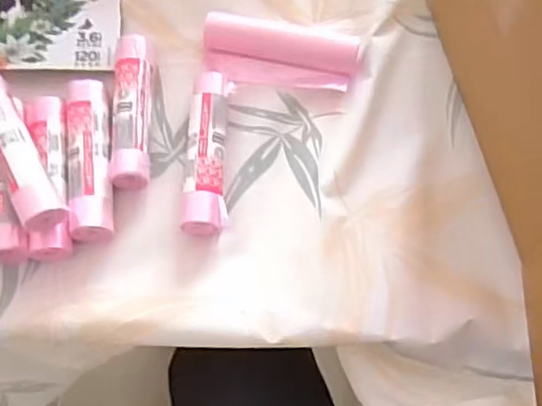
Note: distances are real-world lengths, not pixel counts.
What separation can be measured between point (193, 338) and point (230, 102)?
0.177 m

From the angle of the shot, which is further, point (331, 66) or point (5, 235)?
point (331, 66)

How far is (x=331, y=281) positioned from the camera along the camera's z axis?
43.7 centimetres

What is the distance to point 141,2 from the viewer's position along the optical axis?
0.534 metres

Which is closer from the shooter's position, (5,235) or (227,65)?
(5,235)

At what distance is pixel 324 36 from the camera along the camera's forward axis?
0.502m

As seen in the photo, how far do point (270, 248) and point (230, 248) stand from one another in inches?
1.10

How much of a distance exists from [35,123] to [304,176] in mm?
195

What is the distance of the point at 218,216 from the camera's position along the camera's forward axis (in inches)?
17.53

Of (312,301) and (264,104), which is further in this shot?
(264,104)

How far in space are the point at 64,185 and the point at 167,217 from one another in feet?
0.241

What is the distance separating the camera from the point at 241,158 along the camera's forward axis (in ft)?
1.572

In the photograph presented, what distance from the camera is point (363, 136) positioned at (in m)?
0.485

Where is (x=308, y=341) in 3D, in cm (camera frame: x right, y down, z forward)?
(2.4, 8.9, 41.9)

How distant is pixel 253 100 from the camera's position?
19.46 inches

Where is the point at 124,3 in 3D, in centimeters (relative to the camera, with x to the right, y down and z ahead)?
(-11.9, -16.2, 53.3)

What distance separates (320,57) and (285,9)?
64 millimetres

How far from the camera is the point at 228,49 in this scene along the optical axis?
0.508 meters

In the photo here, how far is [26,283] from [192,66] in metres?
0.205

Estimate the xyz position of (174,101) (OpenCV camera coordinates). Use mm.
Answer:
(-74, -78, 503)

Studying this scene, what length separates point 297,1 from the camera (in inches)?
21.26
